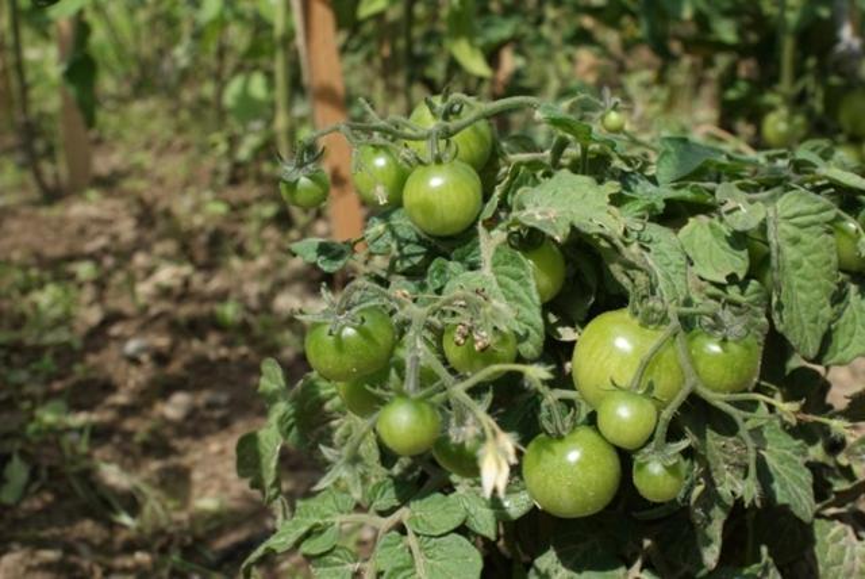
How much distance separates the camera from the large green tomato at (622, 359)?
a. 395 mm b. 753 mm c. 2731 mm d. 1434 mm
b.

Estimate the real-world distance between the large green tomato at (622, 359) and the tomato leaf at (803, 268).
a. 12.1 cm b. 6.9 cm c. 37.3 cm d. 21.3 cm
a.

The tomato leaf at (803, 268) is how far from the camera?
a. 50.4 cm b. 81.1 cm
b.

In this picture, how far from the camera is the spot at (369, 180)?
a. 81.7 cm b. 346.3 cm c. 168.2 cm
a.

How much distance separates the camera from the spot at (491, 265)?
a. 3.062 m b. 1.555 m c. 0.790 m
c.

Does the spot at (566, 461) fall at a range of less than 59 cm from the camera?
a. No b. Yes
a.

